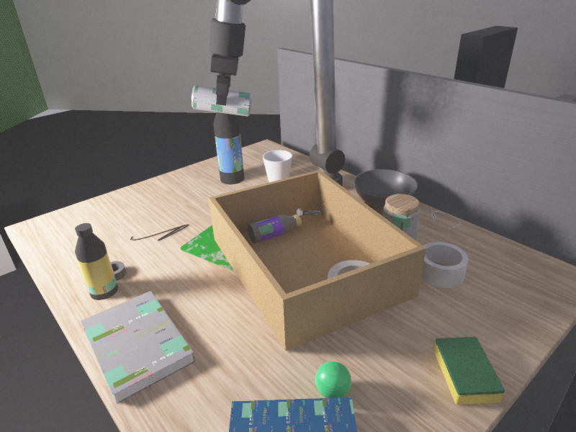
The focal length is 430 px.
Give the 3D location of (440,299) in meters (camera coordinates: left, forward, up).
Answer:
(-0.307, 0.869, -0.169)

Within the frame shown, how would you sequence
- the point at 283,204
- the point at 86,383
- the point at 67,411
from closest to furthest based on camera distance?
the point at 283,204, the point at 67,411, the point at 86,383

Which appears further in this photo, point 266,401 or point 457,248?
point 457,248

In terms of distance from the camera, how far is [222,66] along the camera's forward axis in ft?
3.047

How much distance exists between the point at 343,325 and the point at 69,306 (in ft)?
1.834

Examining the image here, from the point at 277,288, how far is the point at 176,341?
0.210m

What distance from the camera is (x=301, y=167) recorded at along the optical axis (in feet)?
4.687

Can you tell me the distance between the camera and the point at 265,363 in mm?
746

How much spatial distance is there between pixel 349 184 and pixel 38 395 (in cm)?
139.8

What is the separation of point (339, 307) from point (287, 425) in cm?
23.2

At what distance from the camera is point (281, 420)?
61.7 centimetres

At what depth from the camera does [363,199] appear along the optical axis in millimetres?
1163

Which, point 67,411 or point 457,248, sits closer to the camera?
point 457,248

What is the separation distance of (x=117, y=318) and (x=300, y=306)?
358 mm

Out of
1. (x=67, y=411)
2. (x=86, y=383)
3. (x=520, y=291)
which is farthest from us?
(x=86, y=383)

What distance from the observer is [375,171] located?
125.7cm

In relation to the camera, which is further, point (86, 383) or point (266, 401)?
point (86, 383)

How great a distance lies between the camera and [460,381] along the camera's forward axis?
67.1 cm

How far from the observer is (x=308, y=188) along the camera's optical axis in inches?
44.10

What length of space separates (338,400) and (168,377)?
0.290m

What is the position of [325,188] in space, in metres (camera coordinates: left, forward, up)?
(-0.096, 1.094, 0.070)

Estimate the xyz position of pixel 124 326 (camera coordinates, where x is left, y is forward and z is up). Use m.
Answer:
(0.304, 0.800, -0.205)

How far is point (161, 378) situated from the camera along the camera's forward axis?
2.381ft
